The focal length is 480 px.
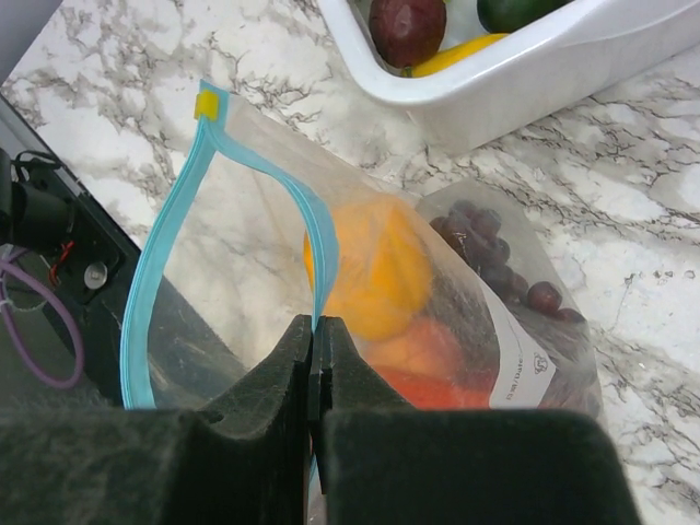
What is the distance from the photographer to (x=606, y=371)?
0.323 metres

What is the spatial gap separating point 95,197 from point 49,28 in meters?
0.265

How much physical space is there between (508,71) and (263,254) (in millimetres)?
261

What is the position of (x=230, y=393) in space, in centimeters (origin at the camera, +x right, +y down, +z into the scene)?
(-2.2, 2.4, 8.6)

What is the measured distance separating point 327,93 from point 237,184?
4.68 inches

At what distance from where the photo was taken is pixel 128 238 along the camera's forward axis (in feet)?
1.598

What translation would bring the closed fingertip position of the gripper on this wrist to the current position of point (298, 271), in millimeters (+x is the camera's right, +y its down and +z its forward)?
(-36, -11, 265)

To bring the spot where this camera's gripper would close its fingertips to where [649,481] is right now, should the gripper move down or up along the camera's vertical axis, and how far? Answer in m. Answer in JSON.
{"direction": "down", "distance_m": 0.122}

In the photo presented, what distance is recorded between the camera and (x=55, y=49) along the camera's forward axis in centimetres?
58.2

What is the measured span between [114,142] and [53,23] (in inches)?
8.80

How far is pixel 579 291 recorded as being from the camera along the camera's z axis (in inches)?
13.34

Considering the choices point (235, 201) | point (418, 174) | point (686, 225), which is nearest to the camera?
point (686, 225)

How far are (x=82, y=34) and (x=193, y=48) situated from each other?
0.585ft

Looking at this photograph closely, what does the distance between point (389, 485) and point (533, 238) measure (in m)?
0.351

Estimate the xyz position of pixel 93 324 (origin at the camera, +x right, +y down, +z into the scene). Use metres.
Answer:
(-0.261, 0.063, 0.474)

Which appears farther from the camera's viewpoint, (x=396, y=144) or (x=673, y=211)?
(x=396, y=144)

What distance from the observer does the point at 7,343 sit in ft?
1.675

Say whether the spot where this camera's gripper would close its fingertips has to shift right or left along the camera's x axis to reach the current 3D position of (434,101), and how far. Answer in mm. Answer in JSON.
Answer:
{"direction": "right", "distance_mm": 54}

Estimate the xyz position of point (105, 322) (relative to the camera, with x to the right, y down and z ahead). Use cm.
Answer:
(-24.6, 6.0, 46.9)

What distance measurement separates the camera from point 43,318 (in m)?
0.499

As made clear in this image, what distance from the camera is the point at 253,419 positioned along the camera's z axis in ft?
0.233

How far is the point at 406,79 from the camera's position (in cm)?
25.1

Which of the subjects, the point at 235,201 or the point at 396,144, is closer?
the point at 396,144

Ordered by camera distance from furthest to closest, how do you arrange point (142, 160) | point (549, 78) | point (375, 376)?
point (142, 160)
point (549, 78)
point (375, 376)

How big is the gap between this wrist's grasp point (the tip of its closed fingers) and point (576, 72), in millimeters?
247

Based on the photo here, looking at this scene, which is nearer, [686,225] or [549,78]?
[549,78]

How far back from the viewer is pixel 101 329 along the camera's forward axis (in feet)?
1.538
